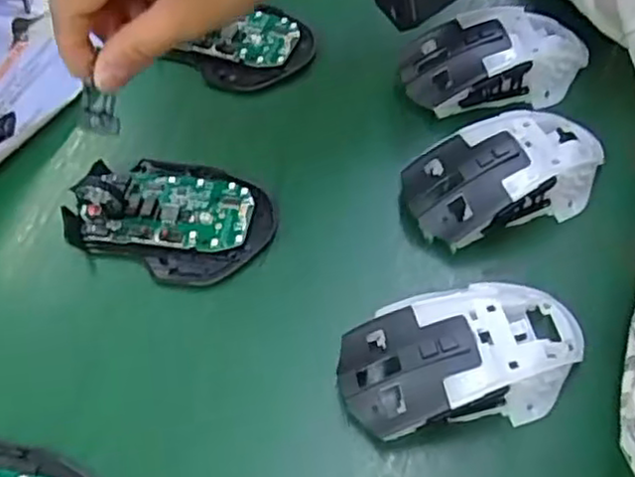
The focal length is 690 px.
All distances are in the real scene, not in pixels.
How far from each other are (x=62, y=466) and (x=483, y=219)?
0.235 metres

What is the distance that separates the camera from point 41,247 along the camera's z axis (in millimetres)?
396

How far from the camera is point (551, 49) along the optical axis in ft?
1.312

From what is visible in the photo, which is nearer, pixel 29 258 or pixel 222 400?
pixel 222 400

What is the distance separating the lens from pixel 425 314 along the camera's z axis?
317mm

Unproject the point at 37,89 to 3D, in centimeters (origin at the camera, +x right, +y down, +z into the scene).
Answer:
(-18.1, -9.6, 44.7)

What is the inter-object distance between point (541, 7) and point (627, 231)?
16.5 centimetres

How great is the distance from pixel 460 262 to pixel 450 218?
2.8 centimetres

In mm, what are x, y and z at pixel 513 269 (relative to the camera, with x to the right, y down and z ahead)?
(103, 17, 361)

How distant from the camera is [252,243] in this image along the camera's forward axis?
1.239 feet

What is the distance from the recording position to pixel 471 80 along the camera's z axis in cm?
39.4

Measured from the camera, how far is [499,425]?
0.321m

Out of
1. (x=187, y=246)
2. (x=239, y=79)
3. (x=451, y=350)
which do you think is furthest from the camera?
(x=239, y=79)

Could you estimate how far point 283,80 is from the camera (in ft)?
1.444

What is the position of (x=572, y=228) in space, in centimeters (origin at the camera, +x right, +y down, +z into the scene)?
(13.9, -0.6, 37.2)

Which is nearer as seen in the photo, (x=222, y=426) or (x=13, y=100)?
(x=222, y=426)

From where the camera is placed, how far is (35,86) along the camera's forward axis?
0.449 meters

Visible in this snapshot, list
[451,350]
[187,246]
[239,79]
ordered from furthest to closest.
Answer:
[239,79]
[187,246]
[451,350]

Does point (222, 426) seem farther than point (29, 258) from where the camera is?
No

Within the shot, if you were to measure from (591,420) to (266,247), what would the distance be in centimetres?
18.4

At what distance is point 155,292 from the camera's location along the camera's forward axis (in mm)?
372

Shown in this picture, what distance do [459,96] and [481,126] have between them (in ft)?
0.119

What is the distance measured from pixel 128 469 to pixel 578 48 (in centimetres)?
34.4
